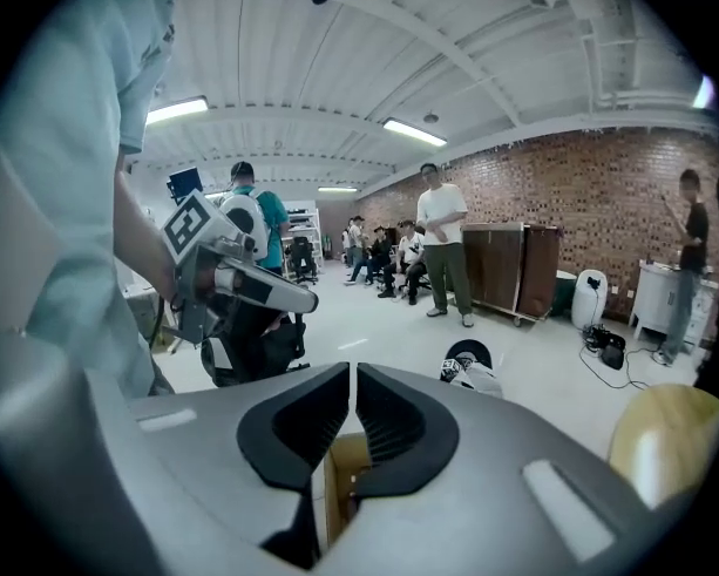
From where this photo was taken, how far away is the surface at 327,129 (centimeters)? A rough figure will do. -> 235 cm
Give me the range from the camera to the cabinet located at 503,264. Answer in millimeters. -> 1545 mm
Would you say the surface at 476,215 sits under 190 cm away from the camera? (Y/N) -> N
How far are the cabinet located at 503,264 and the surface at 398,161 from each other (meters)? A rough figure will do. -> 3.80 m
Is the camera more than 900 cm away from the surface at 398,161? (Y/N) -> N
